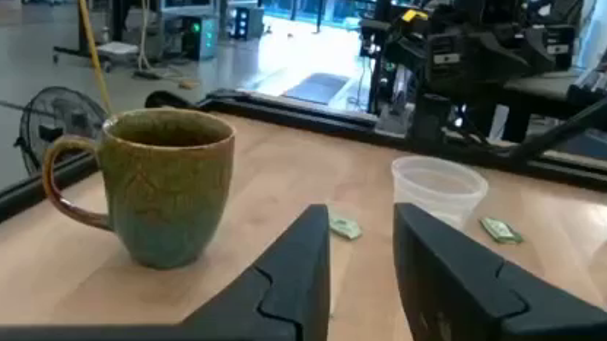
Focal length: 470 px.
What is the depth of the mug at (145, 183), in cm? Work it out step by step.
Actual size ≈ 14.4 cm
Edge pixels: (44, 163), (224, 199)
Apparent size = √((224 − 44)² + (199 − 163)²) = 184 px
Distance = focal length × actual size / apparent size = 470 × 14.4 / 184 = 36.8 cm
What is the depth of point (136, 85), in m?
4.23
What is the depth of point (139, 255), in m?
0.39
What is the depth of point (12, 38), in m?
5.21
